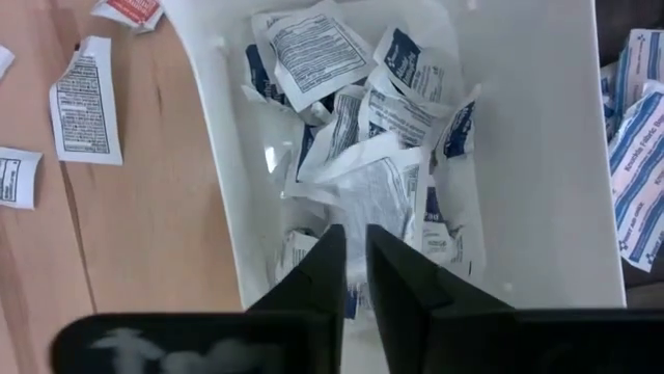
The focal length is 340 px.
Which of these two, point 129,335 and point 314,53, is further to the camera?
point 314,53

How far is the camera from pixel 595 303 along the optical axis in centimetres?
12.6

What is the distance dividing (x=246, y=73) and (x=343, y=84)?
53 mm

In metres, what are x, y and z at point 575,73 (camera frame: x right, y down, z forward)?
(0.087, -0.040, 0.118)

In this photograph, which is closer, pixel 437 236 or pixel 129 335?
pixel 129 335

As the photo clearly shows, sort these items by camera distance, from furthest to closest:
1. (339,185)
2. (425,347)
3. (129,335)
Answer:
1. (339,185)
2. (425,347)
3. (129,335)

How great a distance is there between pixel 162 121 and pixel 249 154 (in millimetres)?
49

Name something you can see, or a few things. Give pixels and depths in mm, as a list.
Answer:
- white bin (540,156): 142 mm

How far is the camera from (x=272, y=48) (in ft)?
0.54

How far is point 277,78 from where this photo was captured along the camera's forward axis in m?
0.15

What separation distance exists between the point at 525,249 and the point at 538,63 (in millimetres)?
84

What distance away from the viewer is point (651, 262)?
180 mm

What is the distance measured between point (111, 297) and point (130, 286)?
1.2cm

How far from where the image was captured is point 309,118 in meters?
0.15

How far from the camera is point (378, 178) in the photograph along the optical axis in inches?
5.65

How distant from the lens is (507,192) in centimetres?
16.7

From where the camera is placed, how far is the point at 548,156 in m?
0.14

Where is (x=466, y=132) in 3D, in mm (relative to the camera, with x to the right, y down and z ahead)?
(73, -29, 178)
